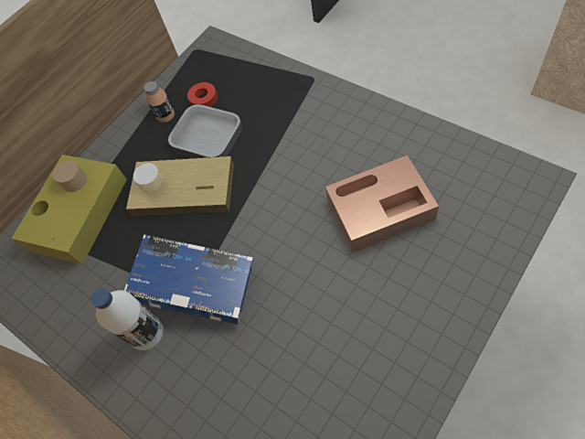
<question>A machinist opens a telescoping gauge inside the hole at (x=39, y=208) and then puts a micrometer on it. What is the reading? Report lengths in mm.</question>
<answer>Roughly 37 mm.</answer>
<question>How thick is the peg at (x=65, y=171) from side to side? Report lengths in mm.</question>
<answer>Roughly 54 mm.</answer>
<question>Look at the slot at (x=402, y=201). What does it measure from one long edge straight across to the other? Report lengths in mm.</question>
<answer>Roughly 42 mm.</answer>
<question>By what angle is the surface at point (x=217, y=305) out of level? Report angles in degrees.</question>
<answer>Roughly 13°.</answer>
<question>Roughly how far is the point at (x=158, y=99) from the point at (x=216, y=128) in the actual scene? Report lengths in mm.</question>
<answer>Roughly 143 mm.</answer>
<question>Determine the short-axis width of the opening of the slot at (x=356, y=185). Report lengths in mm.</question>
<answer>Roughly 25 mm.</answer>
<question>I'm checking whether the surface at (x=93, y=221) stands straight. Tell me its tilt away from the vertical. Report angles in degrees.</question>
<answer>Roughly 0°.</answer>
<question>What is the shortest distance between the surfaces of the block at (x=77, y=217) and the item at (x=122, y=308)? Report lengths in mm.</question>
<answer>Roughly 185 mm.</answer>
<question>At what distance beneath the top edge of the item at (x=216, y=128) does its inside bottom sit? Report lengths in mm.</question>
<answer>Roughly 18 mm.</answer>
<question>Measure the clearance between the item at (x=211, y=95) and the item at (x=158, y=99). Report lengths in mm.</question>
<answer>Roughly 42 mm.</answer>
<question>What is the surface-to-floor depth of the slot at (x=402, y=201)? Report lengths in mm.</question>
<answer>Roughly 49 mm.</answer>
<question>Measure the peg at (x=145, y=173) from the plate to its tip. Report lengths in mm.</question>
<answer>Roughly 30 mm.</answer>
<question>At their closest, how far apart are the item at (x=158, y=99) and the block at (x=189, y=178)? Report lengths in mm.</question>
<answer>Roughly 135 mm.</answer>
